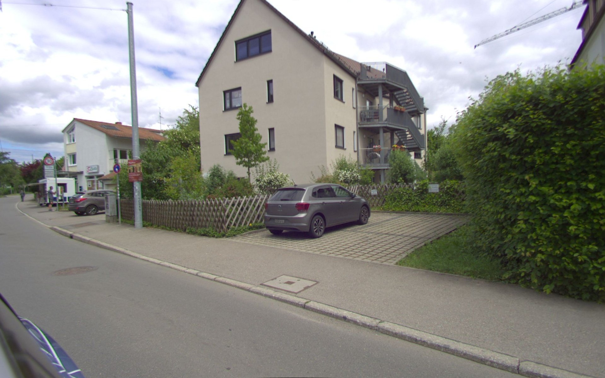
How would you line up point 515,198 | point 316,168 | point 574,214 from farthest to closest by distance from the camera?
point 316,168 → point 515,198 → point 574,214

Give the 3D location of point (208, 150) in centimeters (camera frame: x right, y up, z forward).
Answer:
(-602, 246, 2113)

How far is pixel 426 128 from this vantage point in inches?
1217

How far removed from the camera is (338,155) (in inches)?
717

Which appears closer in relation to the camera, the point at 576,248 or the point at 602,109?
the point at 602,109

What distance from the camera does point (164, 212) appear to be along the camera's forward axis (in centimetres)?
1126

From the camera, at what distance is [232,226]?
30.8ft

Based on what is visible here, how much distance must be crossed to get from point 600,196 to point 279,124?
619 inches

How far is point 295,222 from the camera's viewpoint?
8.10 meters

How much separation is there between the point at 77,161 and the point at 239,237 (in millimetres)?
39097

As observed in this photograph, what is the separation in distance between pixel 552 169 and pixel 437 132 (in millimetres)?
35884

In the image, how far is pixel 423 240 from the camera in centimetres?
737

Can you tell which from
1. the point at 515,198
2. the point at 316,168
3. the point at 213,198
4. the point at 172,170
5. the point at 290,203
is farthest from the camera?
the point at 316,168

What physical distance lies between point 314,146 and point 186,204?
8639 millimetres

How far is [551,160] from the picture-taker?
380 cm

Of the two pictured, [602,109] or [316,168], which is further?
[316,168]

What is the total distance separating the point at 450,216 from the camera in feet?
36.6

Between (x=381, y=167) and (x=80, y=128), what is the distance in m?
36.4

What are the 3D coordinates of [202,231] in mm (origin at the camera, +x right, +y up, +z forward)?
(-2957, -1326, 9716)

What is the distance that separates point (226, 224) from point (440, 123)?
34451mm

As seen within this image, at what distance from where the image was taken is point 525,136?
397 centimetres

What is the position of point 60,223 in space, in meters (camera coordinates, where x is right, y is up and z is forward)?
(-13.12, -1.93, 17.38)

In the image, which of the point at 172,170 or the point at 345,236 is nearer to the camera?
the point at 345,236
